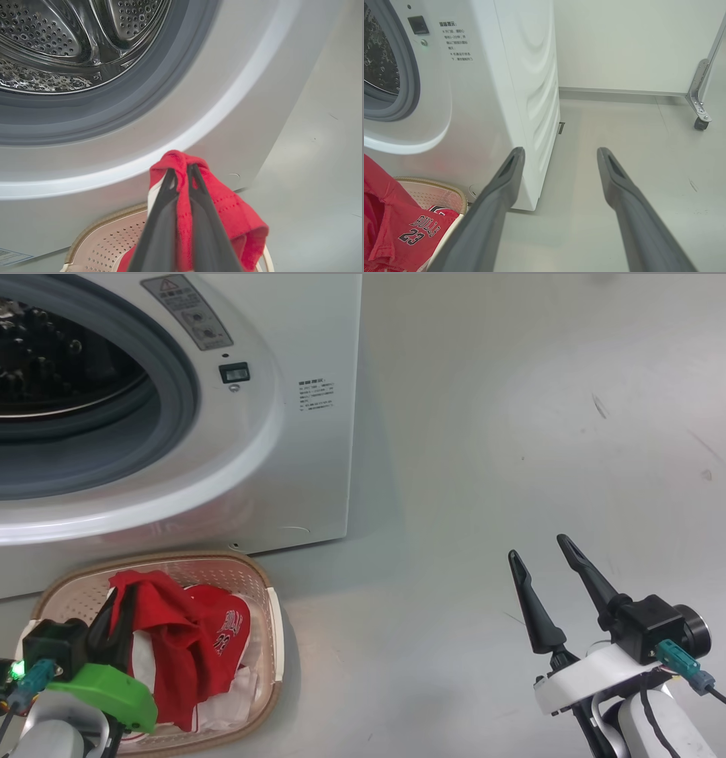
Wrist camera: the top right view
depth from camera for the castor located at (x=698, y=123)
~28.8 inches.
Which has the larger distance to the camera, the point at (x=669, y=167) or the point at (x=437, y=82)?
The point at (x=669, y=167).
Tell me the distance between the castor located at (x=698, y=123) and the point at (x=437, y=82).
~36.2 inches.
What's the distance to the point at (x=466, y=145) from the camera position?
~14.6 inches.
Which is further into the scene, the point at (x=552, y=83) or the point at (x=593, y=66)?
The point at (x=593, y=66).
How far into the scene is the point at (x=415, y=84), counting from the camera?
~12.8 inches.
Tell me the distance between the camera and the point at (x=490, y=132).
~13.2 inches.
